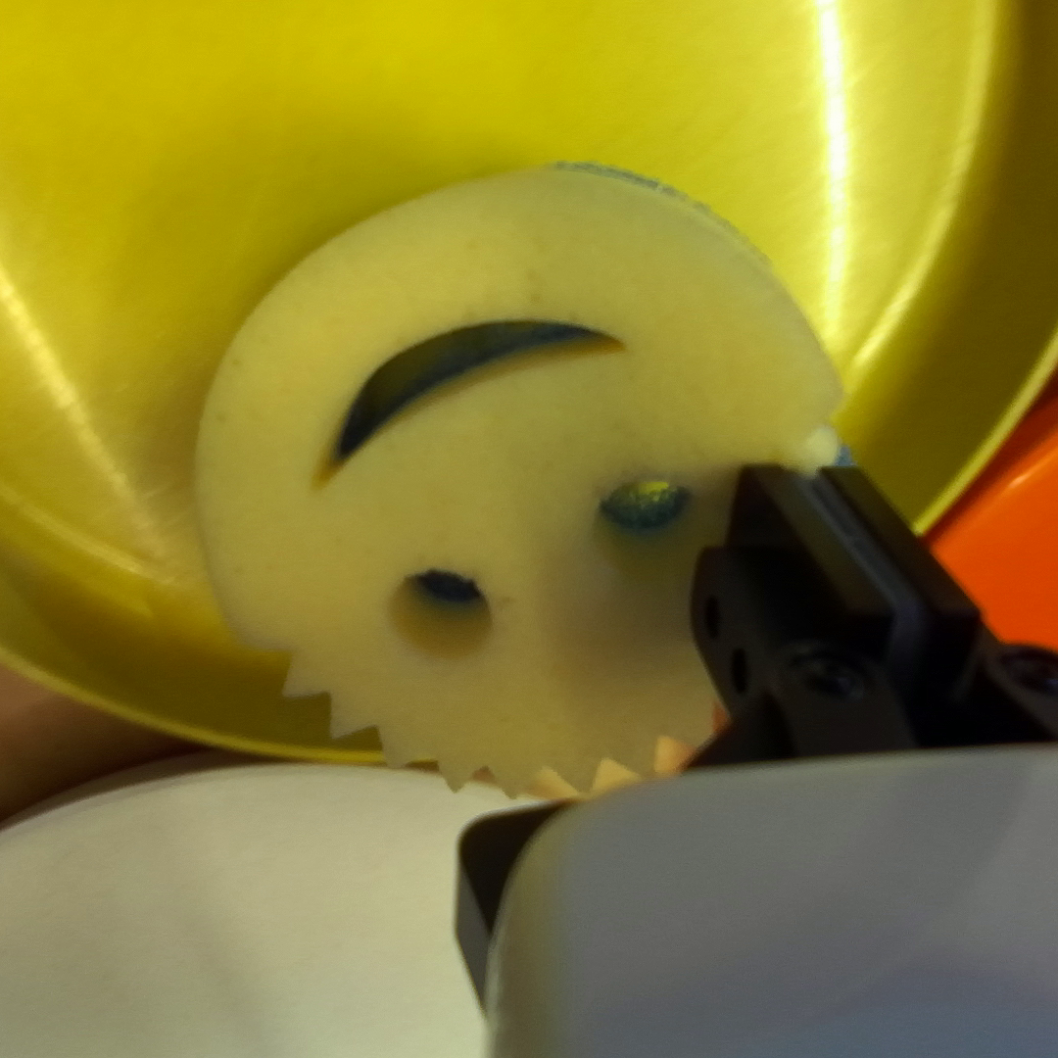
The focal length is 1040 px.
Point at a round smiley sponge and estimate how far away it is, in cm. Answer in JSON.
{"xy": [520, 365], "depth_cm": 14.4}
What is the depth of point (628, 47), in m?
0.18
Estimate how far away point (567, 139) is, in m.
0.19
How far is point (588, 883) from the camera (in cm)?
7.2
